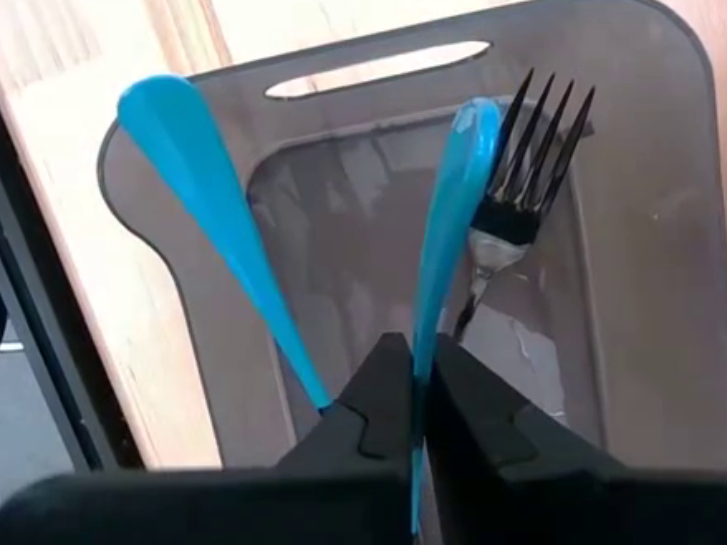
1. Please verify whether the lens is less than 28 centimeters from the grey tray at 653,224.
Yep.
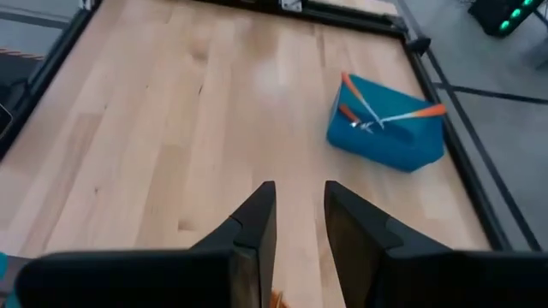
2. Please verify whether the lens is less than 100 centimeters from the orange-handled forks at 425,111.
Yep.
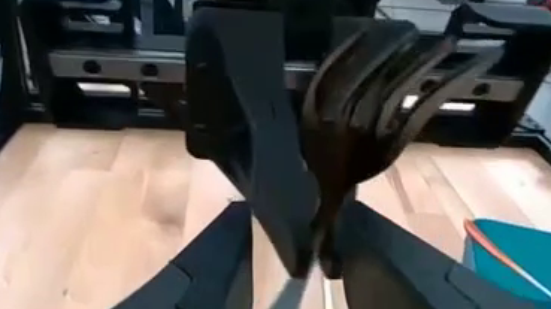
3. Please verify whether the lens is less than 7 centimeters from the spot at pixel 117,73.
Nope.
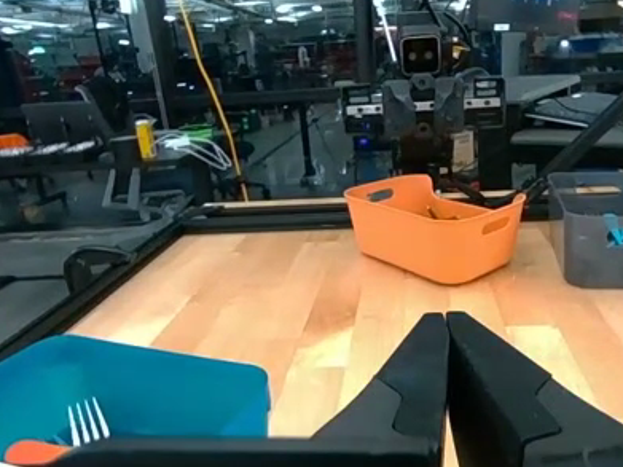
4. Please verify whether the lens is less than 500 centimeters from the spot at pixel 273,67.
Yep.
